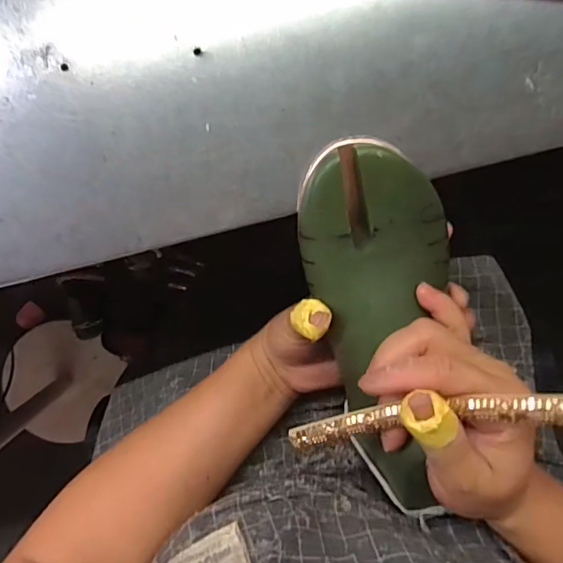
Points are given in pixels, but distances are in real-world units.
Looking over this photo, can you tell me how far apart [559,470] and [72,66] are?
0.476 meters

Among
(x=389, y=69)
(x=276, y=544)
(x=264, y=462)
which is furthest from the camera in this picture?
(x=264, y=462)

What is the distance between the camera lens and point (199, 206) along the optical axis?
10.93 inches

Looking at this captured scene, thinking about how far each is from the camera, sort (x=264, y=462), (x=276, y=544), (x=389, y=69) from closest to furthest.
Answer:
1. (x=276, y=544)
2. (x=389, y=69)
3. (x=264, y=462)

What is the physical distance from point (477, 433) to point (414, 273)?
90 millimetres

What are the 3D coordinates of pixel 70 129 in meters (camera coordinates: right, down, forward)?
(-0.123, -0.090, 0.266)

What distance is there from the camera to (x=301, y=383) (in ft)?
1.138

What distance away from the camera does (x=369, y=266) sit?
0.261m

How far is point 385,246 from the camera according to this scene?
0.860ft

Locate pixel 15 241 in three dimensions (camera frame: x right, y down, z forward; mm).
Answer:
(-159, -25, 276)

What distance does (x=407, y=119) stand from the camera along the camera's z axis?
10.84 inches

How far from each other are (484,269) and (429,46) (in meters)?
0.202

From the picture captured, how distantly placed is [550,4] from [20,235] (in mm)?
342

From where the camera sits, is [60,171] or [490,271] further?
[490,271]

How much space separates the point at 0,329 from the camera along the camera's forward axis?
1.056 metres

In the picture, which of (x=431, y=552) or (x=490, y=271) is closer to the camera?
(x=431, y=552)

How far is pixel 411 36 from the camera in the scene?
0.873 ft

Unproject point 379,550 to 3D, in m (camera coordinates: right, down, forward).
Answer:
(0.053, 0.143, 0.261)

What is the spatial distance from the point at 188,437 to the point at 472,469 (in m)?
0.185

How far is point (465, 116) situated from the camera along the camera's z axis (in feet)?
0.909

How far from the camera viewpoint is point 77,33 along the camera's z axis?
25.8 centimetres

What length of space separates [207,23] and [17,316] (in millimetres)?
996

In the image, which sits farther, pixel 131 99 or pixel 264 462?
pixel 264 462
